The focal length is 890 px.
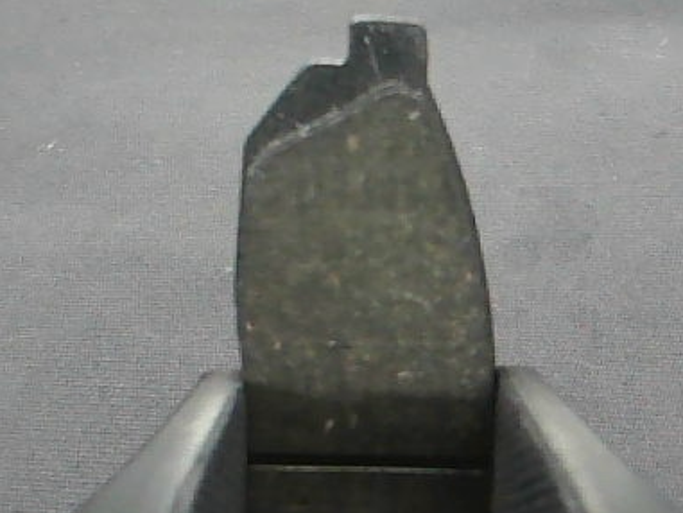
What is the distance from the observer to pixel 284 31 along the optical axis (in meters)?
0.644

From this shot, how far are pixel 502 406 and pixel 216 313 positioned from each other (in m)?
0.344

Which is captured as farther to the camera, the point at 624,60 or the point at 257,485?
the point at 624,60

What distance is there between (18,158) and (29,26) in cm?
18.4

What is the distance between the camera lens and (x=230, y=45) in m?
0.639

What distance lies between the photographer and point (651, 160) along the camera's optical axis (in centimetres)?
48.5

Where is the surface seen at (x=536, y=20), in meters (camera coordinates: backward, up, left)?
(-0.610, 0.165, -0.137)

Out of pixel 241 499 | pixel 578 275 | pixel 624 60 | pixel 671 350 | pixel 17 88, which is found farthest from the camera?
pixel 17 88

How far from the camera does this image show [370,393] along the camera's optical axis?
0.121m

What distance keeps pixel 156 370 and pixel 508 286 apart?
17.5cm

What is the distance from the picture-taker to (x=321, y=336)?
0.120m

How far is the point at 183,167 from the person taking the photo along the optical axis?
0.538 meters

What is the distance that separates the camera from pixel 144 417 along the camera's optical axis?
0.406m

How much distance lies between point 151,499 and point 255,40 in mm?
585

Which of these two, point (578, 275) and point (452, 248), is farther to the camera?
point (578, 275)

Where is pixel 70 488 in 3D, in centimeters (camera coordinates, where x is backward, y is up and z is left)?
(-38.4, -9.8, 11.4)

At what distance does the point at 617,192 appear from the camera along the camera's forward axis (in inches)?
18.48

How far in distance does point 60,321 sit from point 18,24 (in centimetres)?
35.0

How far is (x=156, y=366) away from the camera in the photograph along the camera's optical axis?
42.6cm

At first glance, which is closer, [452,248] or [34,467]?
[452,248]

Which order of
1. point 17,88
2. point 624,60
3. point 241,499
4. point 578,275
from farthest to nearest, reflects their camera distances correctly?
point 17,88 → point 624,60 → point 578,275 → point 241,499

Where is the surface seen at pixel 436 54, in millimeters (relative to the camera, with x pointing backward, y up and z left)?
(-595, 138, -65)

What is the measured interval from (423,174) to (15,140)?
520mm
